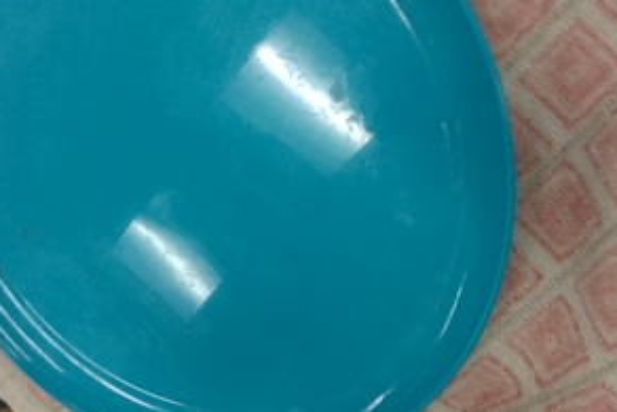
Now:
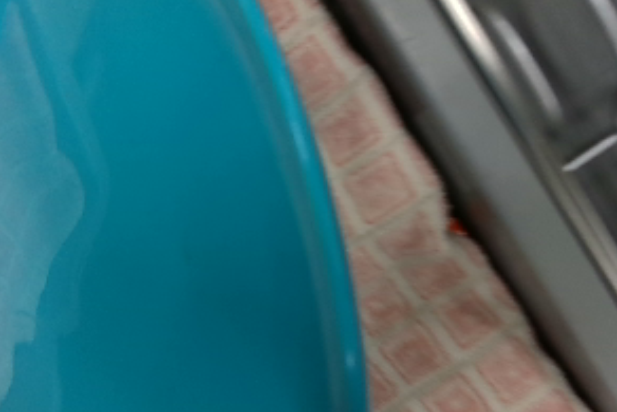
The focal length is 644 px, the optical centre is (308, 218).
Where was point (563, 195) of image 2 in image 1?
out of view
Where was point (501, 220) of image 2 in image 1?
out of view
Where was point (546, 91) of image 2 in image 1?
out of view
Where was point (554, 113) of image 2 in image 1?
out of view
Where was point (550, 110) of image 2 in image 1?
out of view
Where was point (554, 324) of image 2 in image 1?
out of view
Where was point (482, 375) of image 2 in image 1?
out of view
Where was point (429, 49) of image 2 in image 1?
out of view
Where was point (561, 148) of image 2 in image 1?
out of view
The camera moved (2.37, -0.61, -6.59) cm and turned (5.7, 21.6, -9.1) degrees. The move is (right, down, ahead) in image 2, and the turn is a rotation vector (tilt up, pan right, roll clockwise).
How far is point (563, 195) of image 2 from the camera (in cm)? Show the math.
Same point in image 1: out of view, so can't triangulate
Depth by eye ≈ 19.1 cm
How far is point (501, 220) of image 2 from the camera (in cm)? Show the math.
Same point in image 1: out of view, so can't triangulate
Depth by eye ≈ 19.2 cm
